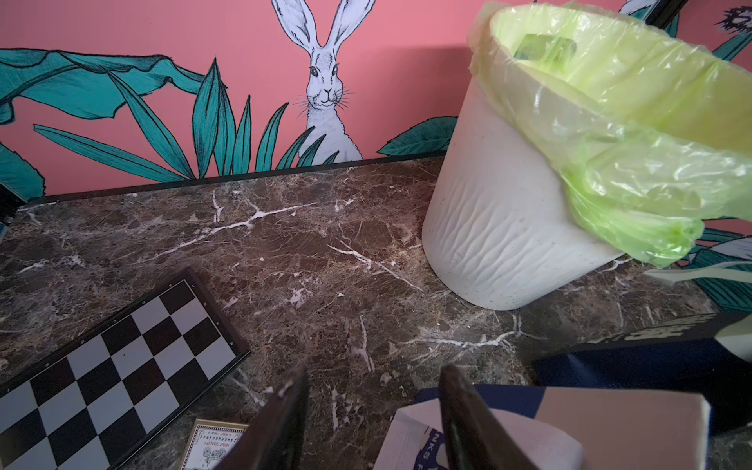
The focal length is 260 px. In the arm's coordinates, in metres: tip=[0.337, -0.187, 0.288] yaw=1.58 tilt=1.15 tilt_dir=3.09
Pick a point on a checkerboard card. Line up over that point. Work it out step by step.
Checkerboard card: at (87, 405)
Spot straight below the gripper: (338, 430)
Offset right in the image ≈ -0.258 m
Offset up in the image ≈ 0.016 m
Image right, in the arm's axes = (cos(yaw), sin(yaw)) = (cos(1.58), sin(1.58)) = (-0.009, 1.000)
Image up, in the arm's axes = (-sin(yaw), cos(yaw)) = (-1.000, -0.009)
Move = offset right × image right + offset up × image up = -0.258 × (-0.009, 1.000) + 0.016 × (-1.000, -0.009) = (-0.014, -0.258) m
Goal = tip + move = (0.337, -0.187) + (-0.014, -0.258) = (0.323, -0.445) m
Length of the move = √((-0.014)² + (-0.258)²) = 0.258 m
Already lined up (within 0.02 m)? 0.258 ≥ 0.02, so no
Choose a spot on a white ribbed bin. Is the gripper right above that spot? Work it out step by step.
White ribbed bin: at (507, 247)
Spot straight below the gripper: (338, 430)
Offset right in the image ≈ 0.170 m
Offset up in the image ≈ 0.147 m
Image right, in the arm's axes = (cos(yaw), sin(yaw)) = (cos(1.58), sin(1.58)) = (-0.009, 1.000)
Image up, in the arm's axes = (-sin(yaw), cos(yaw)) = (-1.000, -0.009)
Move = offset right × image right + offset up × image up = 0.170 × (-0.009, 1.000) + 0.147 × (-1.000, -0.009) = (-0.149, 0.169) m
Goal = tip + move = (0.337, -0.187) + (-0.149, 0.169) = (0.188, -0.018) m
Length of the move = √((-0.149)² + 0.169²) = 0.225 m
Lined up (within 0.02 m)? 0.225 ≥ 0.02, so no
